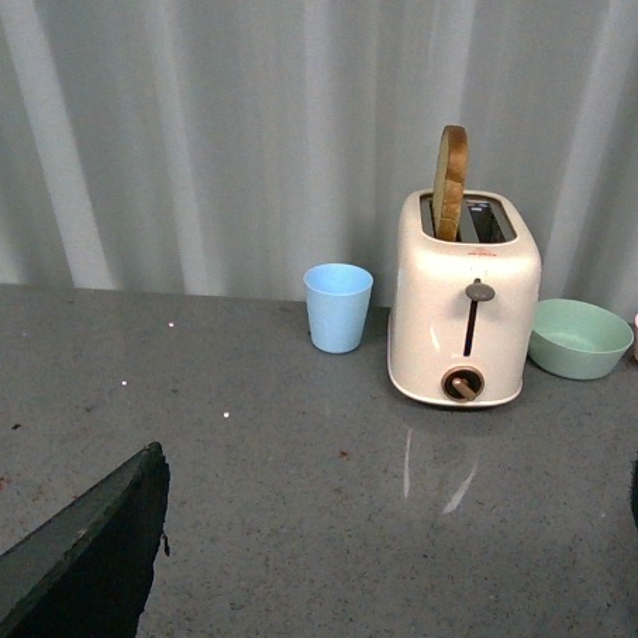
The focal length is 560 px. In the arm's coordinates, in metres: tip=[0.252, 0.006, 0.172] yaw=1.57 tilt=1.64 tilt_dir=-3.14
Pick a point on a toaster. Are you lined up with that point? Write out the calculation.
Toaster: pixel (462, 316)
Going straight down, the gripper lands: below the image
Offset right in the image: about 0.097 m
Offset up in the image: about 0.372 m
Image right, in the arm's axes = (cos(yaw), sin(yaw)) = (cos(1.57), sin(1.57)) = (0.001, 1.000)
Image up, in the arm's axes = (-sin(yaw), cos(yaw)) = (-1.000, 0.001)
Move = offset right * image right + offset up * image up = 0.097 * (0.001, 1.000) + 0.372 * (-1.000, 0.001) = (-0.372, 0.097) m
Goal = tip + move = (0.252, 0.006) + (-0.372, 0.097) = (-0.120, 0.103) m
Length of the move = sqrt((-0.372)^2 + 0.097^2) = 0.384 m
Lined up (within 0.02 m)? 0.384 >= 0.02, so no
